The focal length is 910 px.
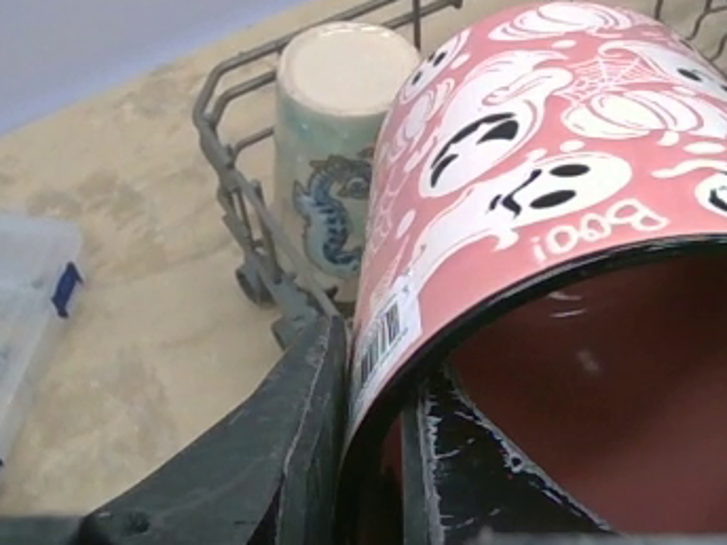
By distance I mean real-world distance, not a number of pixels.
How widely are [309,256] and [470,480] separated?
0.414 m

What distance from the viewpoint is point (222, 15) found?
721 mm

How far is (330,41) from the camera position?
18.21 inches

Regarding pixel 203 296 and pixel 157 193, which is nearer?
pixel 203 296

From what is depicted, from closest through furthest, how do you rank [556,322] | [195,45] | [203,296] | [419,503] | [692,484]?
[419,503]
[692,484]
[556,322]
[203,296]
[195,45]

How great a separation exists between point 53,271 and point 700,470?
0.469 meters

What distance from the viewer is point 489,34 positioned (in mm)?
178

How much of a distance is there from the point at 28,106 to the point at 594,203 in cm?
64.7

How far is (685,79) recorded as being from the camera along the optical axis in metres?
0.146

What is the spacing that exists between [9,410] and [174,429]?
0.089 meters

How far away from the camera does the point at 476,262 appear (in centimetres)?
10.9

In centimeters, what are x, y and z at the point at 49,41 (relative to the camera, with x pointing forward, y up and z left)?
(65.5, 16.6, 22.4)

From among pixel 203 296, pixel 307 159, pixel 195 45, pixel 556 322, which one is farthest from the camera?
pixel 195 45

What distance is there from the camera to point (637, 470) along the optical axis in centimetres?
16.2

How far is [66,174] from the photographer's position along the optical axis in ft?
2.132

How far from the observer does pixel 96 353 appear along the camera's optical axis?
0.569 meters

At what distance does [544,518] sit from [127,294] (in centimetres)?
54.0

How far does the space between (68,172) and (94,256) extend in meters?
0.079

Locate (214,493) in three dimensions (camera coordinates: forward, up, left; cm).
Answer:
(8.5, -2.0, 1.3)

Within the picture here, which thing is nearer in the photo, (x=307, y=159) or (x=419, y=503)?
(x=419, y=503)

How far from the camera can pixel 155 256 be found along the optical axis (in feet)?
1.992

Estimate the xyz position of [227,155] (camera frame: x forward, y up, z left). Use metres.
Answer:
(0.449, 0.058, 0.066)

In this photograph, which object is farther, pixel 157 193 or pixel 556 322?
pixel 157 193
